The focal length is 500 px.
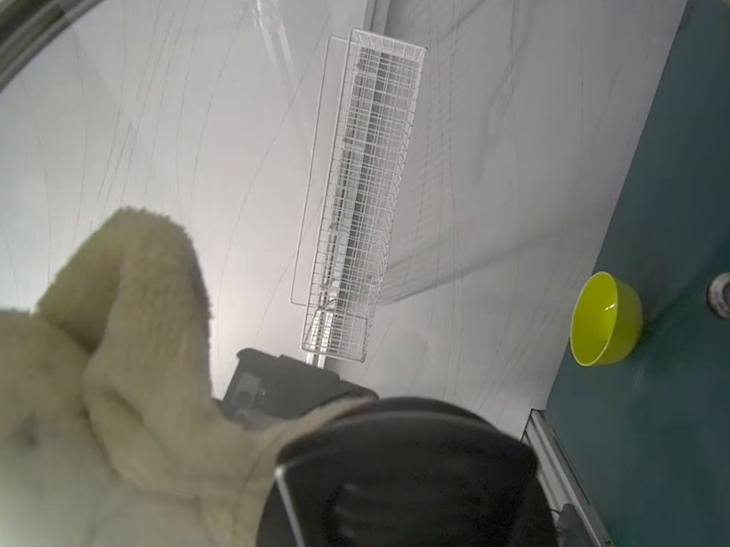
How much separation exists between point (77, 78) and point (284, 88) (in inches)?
11.00

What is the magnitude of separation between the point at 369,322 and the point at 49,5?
68.3 cm

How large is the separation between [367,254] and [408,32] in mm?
285

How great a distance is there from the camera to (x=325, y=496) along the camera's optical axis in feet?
0.241

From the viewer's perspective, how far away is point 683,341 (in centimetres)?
50.4

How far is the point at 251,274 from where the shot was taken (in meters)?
0.784

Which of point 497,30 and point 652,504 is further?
point 497,30

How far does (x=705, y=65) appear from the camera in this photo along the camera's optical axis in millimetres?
597

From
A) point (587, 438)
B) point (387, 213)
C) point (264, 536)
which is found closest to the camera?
point (264, 536)

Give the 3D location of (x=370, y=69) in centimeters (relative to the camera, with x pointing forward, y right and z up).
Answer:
(71.8, 1.0, 25.4)

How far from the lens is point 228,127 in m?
0.738

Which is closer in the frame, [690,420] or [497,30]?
[690,420]

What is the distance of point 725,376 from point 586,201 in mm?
361

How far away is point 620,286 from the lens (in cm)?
60.6

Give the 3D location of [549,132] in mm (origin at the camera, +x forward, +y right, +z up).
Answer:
(730, 265, 183)

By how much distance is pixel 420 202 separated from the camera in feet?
2.481

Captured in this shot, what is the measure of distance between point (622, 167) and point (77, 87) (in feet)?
2.526

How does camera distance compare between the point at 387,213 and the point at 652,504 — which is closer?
the point at 652,504

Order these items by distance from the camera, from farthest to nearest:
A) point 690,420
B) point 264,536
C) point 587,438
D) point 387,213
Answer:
point 387,213 > point 587,438 > point 690,420 > point 264,536

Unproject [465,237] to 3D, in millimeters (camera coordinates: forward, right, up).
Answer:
(767, 155, 48)

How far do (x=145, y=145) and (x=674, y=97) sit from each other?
710 millimetres

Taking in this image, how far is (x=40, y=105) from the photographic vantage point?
0.742m

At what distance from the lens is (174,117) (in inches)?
29.07
